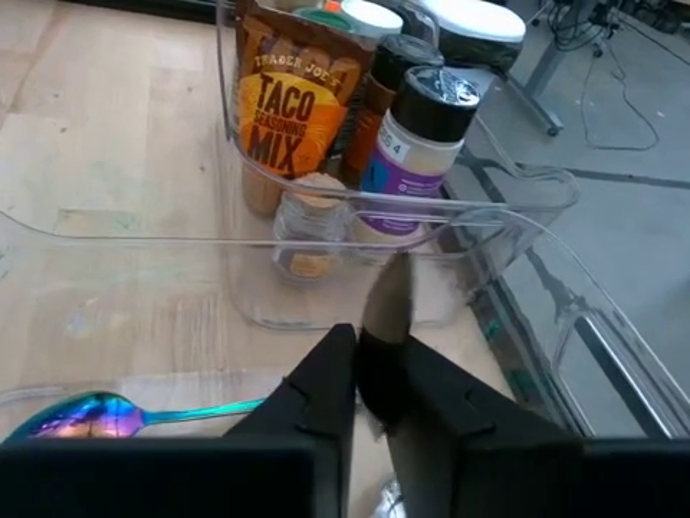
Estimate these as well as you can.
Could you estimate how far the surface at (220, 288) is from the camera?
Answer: 26.0 centimetres
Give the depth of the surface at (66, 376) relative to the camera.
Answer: 20.2 centimetres
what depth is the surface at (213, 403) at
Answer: 21.4 centimetres
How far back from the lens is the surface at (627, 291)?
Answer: 180.2 centimetres
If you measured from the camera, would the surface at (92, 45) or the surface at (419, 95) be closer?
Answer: the surface at (419, 95)
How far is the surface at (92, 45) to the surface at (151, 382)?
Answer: 33.8 centimetres
